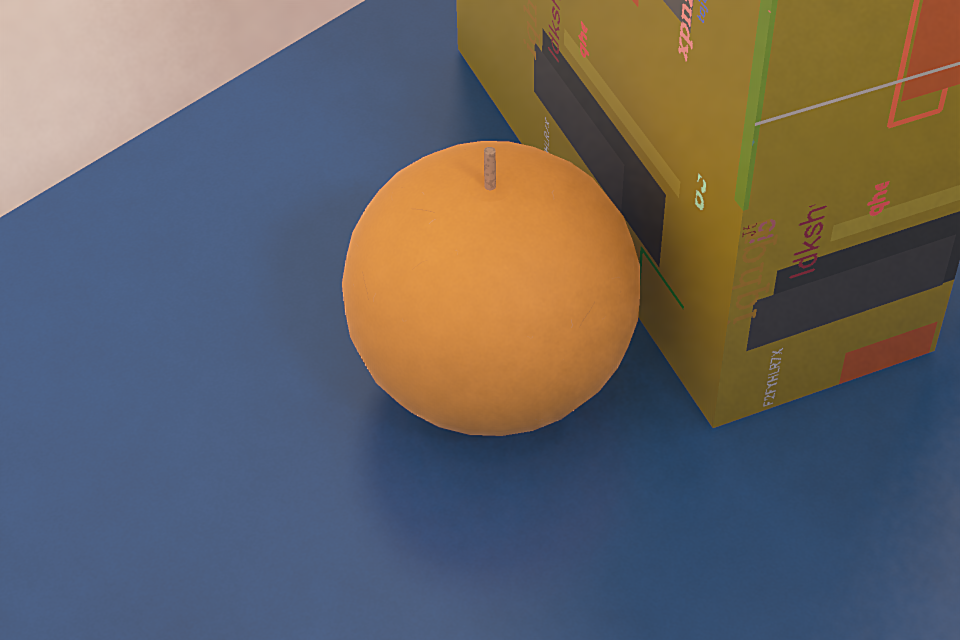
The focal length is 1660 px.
Question: Find the real distance, not the image one, between pixel (738, 361) and pixel (844, 506).
Answer: 1.6 inches

Question: Compute the norm of the vector from pixel (719, 263) to pixel (457, 31).
Answer: 6.2 inches

Question: Camera distance of pixel (587, 135)?
Answer: 16.1 inches

Question: Pixel (457, 31) or pixel (719, 263): which one is farther away from the camera?
Answer: pixel (457, 31)

Question: What's the z-distance of pixel (566, 394) from the camera?
Answer: 14.2 inches

Question: How far does pixel (738, 361) lie from the point of view of this shot?
Answer: 14.8 inches

